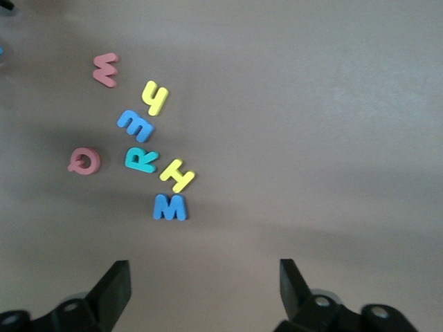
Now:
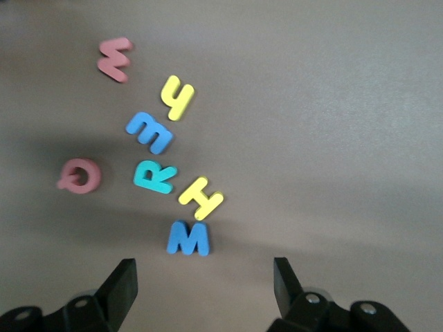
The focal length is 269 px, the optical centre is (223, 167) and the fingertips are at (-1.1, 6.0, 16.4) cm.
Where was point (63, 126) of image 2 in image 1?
[69, 122]
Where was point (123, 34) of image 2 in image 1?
[112, 49]
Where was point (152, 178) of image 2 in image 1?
[139, 161]
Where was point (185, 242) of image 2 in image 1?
[166, 210]
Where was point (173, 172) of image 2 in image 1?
[155, 156]
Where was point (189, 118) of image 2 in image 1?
[165, 113]
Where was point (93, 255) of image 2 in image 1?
[97, 222]
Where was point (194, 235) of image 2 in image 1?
[173, 204]
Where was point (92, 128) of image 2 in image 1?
[91, 123]
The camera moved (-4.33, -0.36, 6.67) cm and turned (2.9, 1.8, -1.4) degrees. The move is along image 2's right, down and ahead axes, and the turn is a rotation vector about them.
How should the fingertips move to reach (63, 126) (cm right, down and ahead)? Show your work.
In image 1: (69, 122)
Lens distortion: small
Without the rotation = (69, 122) rotated by (-2.9, -1.8, 1.4) degrees = (60, 131)
Disparity in y = 131 - 126 = 5 px, too small to triangulate
Depth ≈ 24.1 cm
Right of the camera ≈ -14.5 cm
Down from the camera ≈ -3.7 cm
Offset = (right, down, depth) - fingertips = (-14.5, -3.7, 24.1) - (-1.1, 6.0, 16.4) = (-13.4, -9.7, 7.7) cm
Would closing now pinch that exact spot? no
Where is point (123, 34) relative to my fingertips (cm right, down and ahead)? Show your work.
In image 1: (112, 49)
Lens distortion: small
Without the rotation = (112, 49) rotated by (-2.9, -1.8, 1.4) degrees = (107, 61)
Disparity in y = 61 - 34 = 27 px
Pixels from centre = 61 - 167 = -106 px
Depth = (focal length × move down - pixels from centre × move ahead) / disparity = (269 × (-0.36) - (-106) × 6.67) / 27 = (-96.84 - (-707.02)) / 27 = 610.18 / 27 = 22.6 cm
Right of the camera ≈ -8.5 cm
Down from the camera ≈ -11.3 cm
Offset = (right, down, depth) - fingertips = (-8.5, -11.3, 22.6) - (-1.1, 6.0, 16.4) = (-7.4, -17.3, 6.2) cm
Would closing now pinch that exact spot? no
